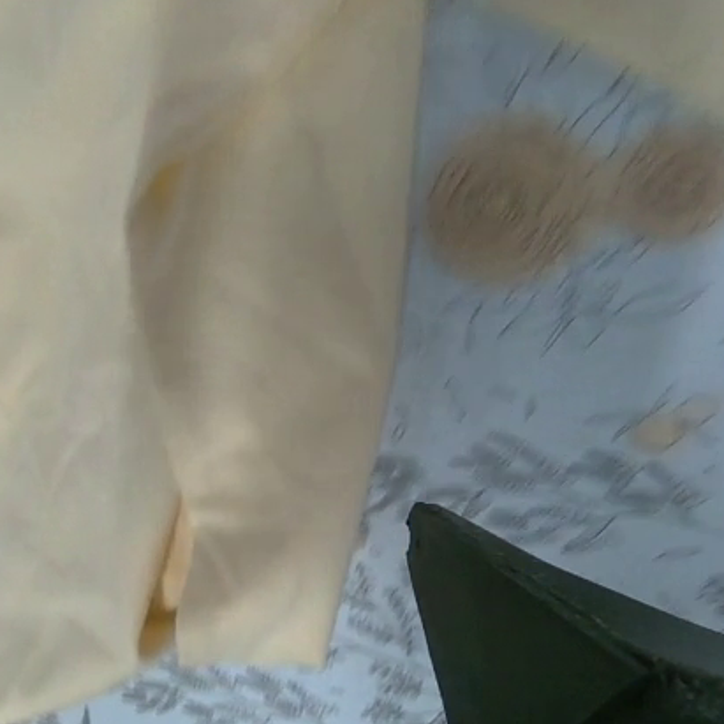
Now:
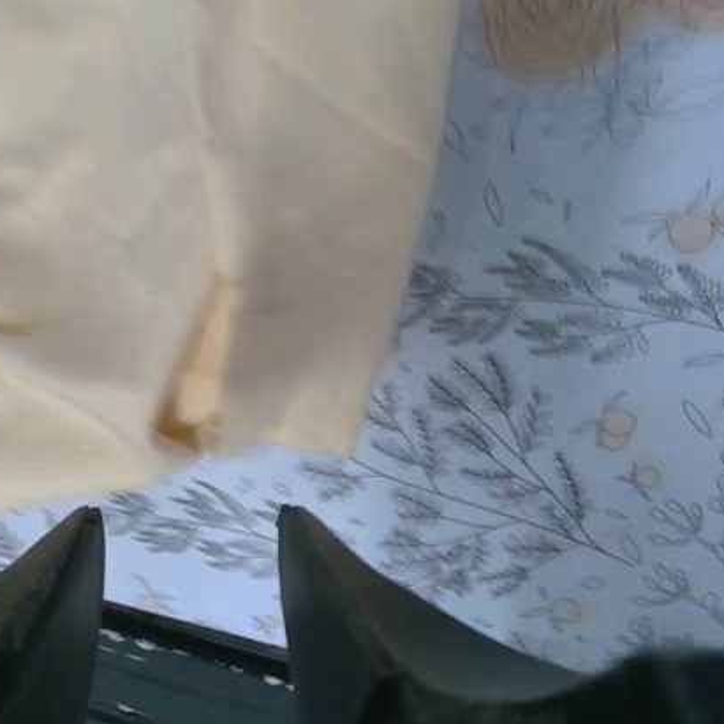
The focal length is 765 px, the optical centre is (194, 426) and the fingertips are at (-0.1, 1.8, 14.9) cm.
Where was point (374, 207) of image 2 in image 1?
[327, 436]
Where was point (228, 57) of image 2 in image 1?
[179, 284]
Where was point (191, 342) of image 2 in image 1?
[163, 549]
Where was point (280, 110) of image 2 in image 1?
[230, 333]
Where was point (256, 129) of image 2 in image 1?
[207, 353]
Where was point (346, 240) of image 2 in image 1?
[302, 467]
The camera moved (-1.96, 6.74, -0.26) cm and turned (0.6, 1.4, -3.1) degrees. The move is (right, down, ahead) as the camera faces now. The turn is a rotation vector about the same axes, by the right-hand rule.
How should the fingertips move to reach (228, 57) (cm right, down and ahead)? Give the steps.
Match in image 1: (179, 284)
Lens distortion: small
Without the rotation = (179, 284) rotated by (-0.6, -1.4, 3.1) degrees = (168, 291)
Disparity in y = 291 - 57 = 234 px
Pixels from centre = 291 - 426 = -135 px
Depth = (focal length × move down - pixels from centre × move ahead) / disparity = (765 × 6.74 - (-135) × (-0.26)) / 234 = (5156.1 - 35.1) / 234 = 5121 / 234 = 21.9 cm
Right of the camera = (x - centre x) × depth / focal length = (228 - 194) × 21.9 / 765 = 1.0 cm
Down from the camera = (y - centre y) × depth / focal length = (57 - 426) × 21.9 / 765 = -10.6 cm
Offset = (right, down, depth) - fingertips = (1.0, -10.6, 21.9) - (-0.1, 1.8, 14.9) = (1.1, -12.4, 7.0) cm
If I closed now, would that point be between the fingertips? no
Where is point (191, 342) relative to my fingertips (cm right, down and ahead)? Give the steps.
Match in image 1: (163, 549)
Lens distortion: small
Without the rotation = (163, 549) rotated by (-0.6, -1.4, 3.1) degrees = (137, 555)
Disparity in y = 555 - 342 = 213 px
Pixels from centre = 555 - 426 = 129 px
Depth = (focal length × move down - pixels from centre × move ahead) / disparity = (765 × 6.74 - 129 × (-0.26)) / 213 = (5156.1 - (-33.54)) / 213 = 5189.64 / 213 = 24.4 cm
Right of the camera = (x - centre x) × depth / focal length = (191 - 194) × 24.4 / 765 = -0.1 cm
Down from the camera = (y - centre y) × depth / focal length = (342 - 426) × 24.4 / 765 = -2.7 cm
Offset = (right, down, depth) - fingertips = (-0.1, -2.7, 24.4) - (-0.1, 1.8, 14.9) = (0.0, -4.5, 9.5) cm
If I closed now, would that point be between the fingertips? no
